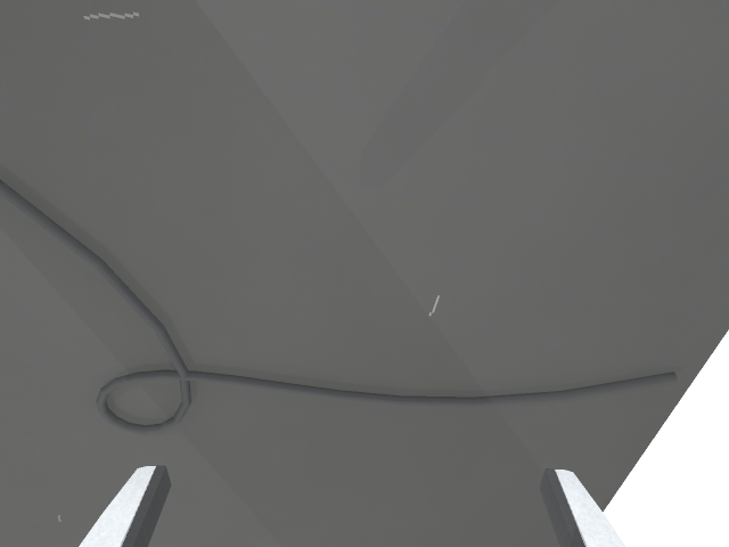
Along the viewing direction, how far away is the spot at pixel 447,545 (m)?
0.223 metres
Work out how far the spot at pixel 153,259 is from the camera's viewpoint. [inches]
5.9 inches
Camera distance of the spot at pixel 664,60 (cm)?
12.8 centimetres
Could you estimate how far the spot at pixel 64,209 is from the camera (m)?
0.141 metres
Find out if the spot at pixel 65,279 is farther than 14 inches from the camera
no
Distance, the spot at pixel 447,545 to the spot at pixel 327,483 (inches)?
2.7 inches
